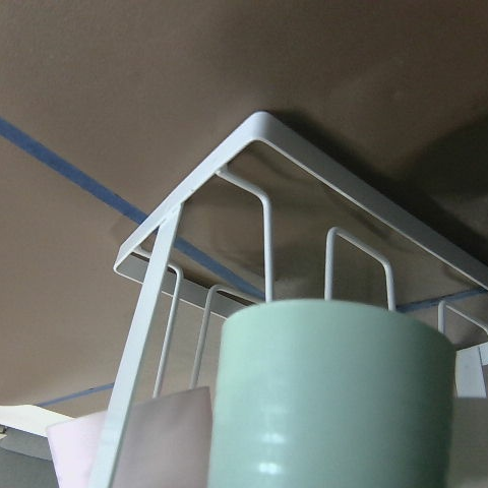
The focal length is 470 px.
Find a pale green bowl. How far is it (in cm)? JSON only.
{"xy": [334, 390], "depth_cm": 11.6}
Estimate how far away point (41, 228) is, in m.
0.26
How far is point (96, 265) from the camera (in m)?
0.28
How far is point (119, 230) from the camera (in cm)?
25.0
